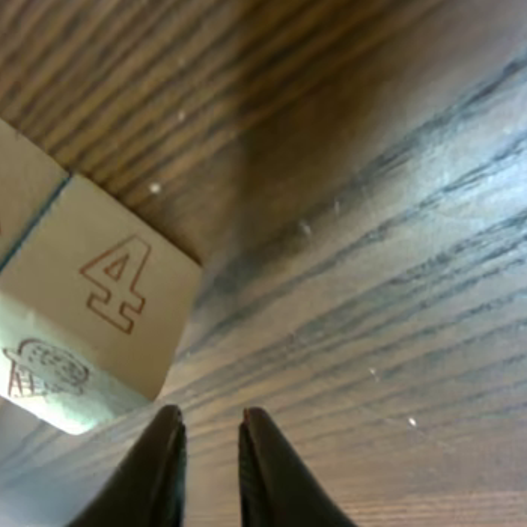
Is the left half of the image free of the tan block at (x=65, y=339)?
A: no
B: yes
A

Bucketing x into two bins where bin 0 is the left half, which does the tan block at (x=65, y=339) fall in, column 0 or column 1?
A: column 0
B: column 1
A

